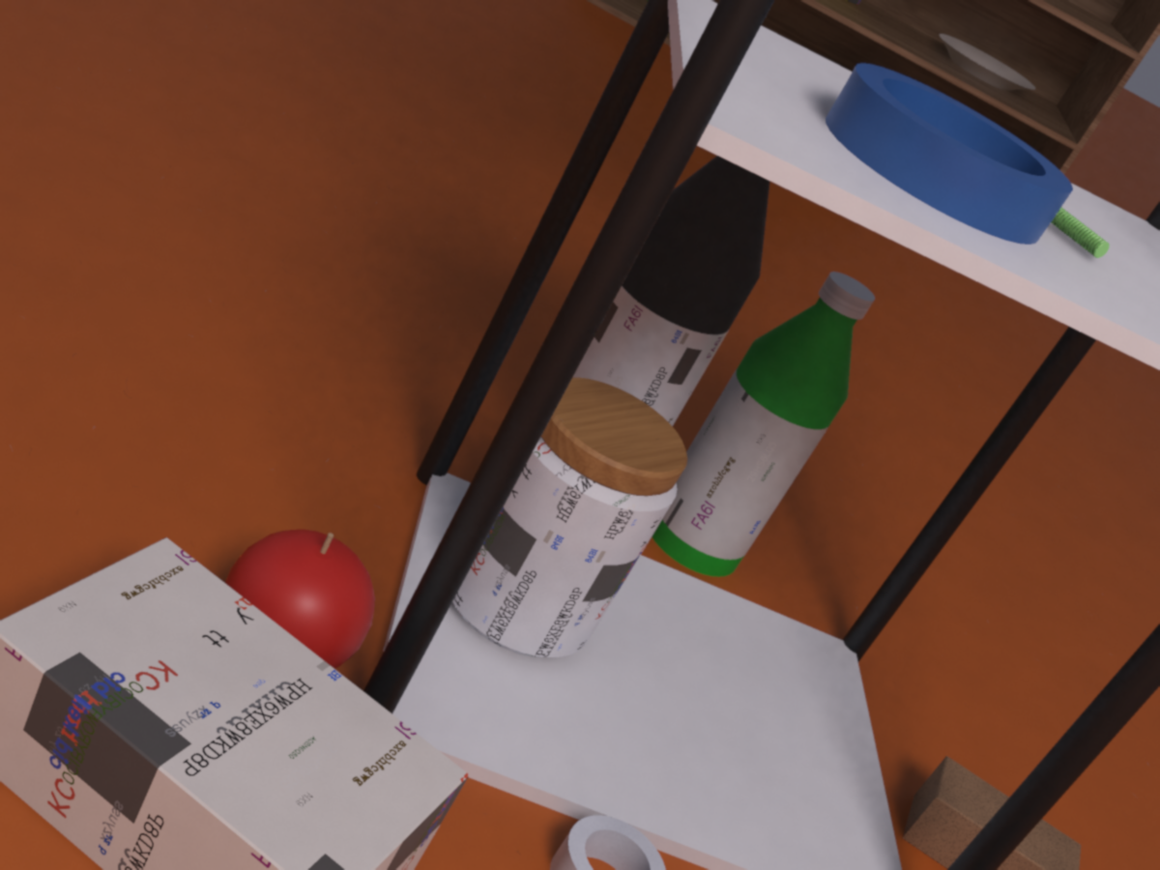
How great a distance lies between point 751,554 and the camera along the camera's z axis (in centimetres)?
92.3

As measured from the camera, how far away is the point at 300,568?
0.60m

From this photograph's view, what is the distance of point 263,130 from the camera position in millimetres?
1134

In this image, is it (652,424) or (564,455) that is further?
(652,424)

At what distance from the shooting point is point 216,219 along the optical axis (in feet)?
3.18

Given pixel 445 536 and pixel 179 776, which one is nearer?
pixel 179 776

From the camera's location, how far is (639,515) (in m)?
0.67

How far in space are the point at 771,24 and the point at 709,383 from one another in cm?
136.3

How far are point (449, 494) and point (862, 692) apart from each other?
0.27m

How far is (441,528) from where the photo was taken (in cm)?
77.1

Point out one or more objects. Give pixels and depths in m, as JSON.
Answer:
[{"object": "jar", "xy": [573, 522], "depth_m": 0.664}, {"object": "bottle", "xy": [763, 431], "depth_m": 0.824}]

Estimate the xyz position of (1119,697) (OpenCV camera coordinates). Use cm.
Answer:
(22.9, 11.1, 59.0)

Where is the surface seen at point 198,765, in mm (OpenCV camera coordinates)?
(-135, 117, 491)

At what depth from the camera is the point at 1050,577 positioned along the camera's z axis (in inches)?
43.76

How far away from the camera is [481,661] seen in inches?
27.27

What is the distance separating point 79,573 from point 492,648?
0.20 metres

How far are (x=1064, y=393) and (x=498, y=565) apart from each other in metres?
1.03
